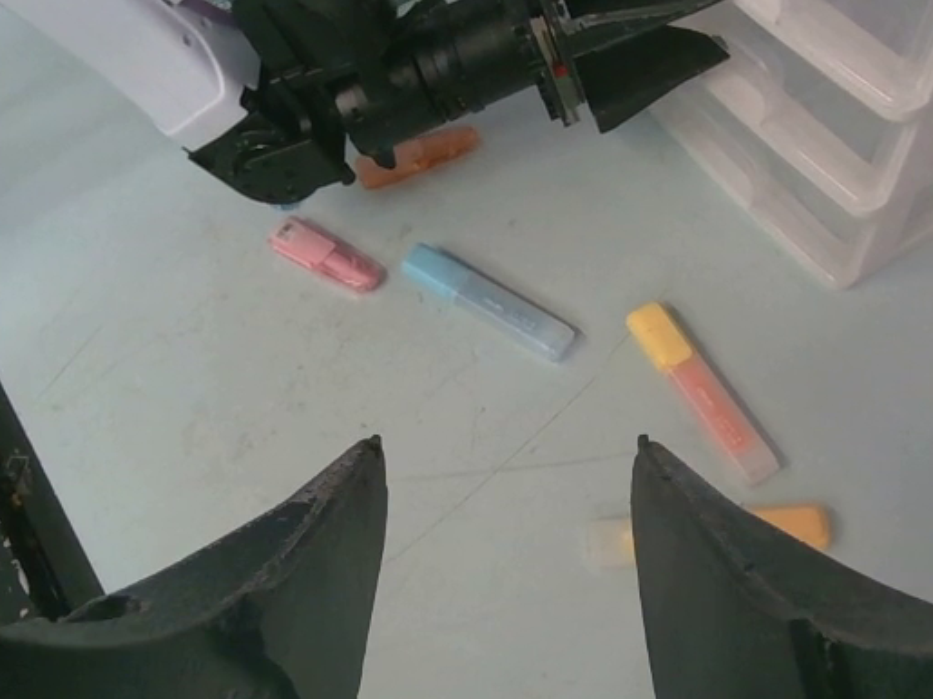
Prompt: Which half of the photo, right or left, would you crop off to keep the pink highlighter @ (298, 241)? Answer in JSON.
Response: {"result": "right"}

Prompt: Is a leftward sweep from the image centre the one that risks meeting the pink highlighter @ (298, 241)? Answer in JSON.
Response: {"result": "yes"}

